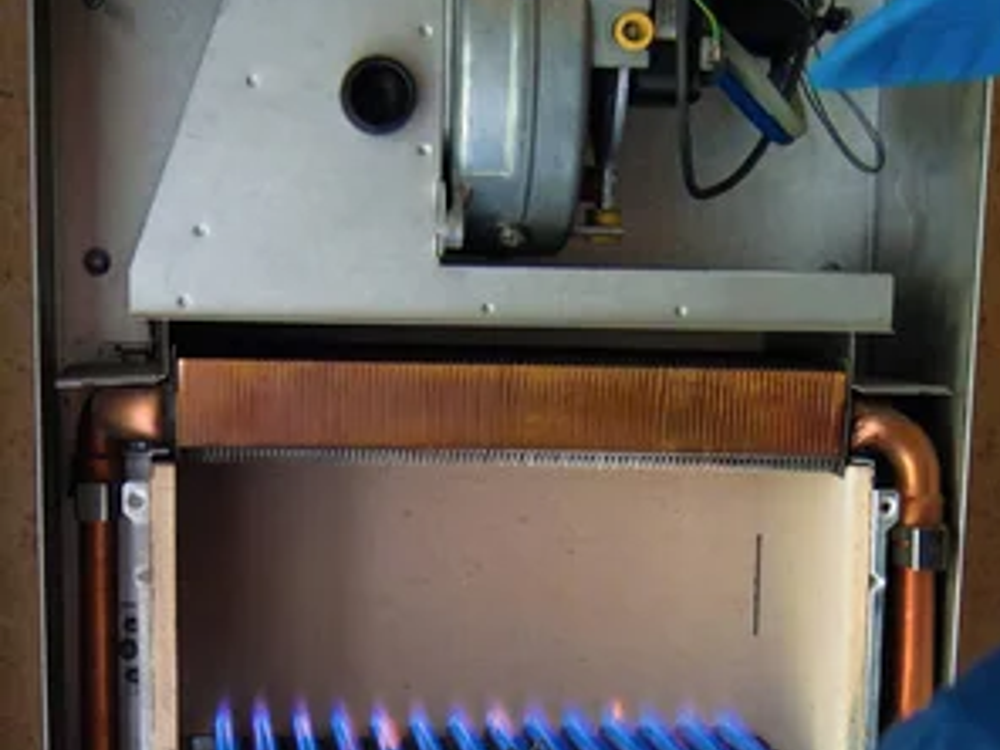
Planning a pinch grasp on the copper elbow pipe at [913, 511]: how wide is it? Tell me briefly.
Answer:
roughly 0.02 m
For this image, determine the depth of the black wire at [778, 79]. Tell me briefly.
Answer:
Close to 1.45 m.
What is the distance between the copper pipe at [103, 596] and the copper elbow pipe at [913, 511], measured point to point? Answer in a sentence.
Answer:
I'd say 0.35 m.
